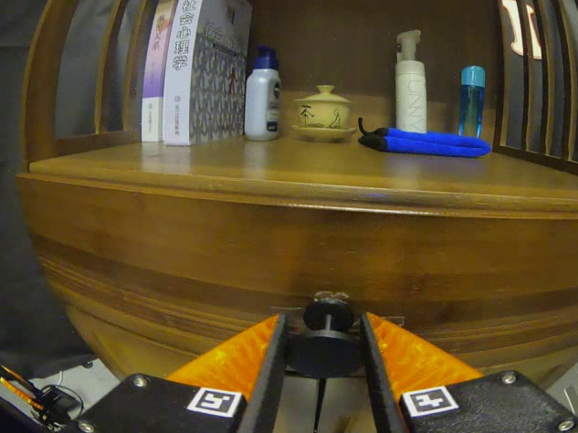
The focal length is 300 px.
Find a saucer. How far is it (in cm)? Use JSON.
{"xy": [324, 134], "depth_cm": 36.4}
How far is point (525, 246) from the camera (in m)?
0.139
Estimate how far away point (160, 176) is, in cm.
15.2
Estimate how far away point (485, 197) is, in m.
0.139
